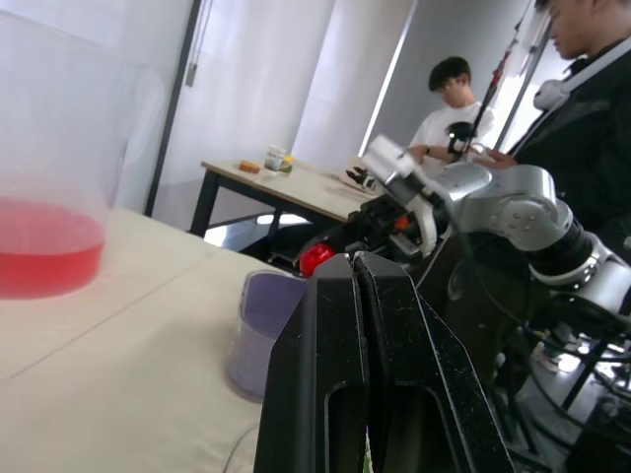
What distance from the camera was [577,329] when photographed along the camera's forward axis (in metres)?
0.386

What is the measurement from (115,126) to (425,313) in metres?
0.424

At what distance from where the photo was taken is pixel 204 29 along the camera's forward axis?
1.217 metres

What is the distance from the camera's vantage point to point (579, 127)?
86.0cm

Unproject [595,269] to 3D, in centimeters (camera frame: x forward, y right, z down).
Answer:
(36.0, 26.0, 2.9)

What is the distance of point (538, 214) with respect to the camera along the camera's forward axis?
339mm

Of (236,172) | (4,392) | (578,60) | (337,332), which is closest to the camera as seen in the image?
(337,332)

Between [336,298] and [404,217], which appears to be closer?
[336,298]

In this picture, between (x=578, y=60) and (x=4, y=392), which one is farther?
(x=578, y=60)

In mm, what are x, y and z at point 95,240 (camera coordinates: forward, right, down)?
(442, -255, 3)

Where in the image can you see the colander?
(258, 326)

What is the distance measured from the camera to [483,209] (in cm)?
35.8

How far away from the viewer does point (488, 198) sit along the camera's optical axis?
0.352m

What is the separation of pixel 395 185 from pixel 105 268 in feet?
1.311

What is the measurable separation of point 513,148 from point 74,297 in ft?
3.147

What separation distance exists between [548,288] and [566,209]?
3.43 inches

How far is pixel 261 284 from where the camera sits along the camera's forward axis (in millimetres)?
449

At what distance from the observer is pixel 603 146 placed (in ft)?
2.740
